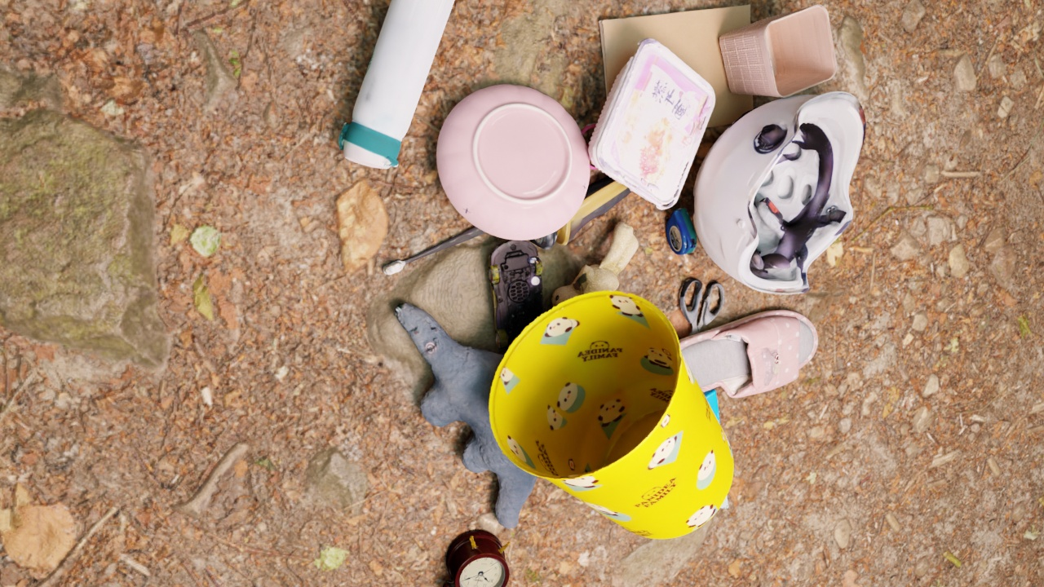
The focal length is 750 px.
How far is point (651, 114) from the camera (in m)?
0.884
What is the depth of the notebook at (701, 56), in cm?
96.7
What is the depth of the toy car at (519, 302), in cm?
95.4
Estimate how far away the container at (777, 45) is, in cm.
93.3
